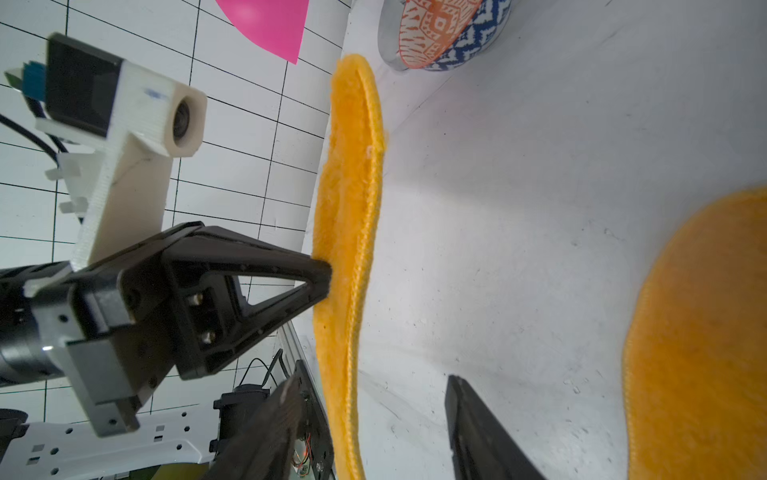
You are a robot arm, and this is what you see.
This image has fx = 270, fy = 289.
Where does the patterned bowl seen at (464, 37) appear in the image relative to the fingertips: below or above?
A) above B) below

A) above

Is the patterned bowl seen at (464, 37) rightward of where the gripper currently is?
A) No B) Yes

B) Yes

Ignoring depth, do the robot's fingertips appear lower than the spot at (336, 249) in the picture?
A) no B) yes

B) yes

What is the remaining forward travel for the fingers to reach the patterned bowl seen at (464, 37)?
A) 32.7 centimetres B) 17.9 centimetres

B) 17.9 centimetres

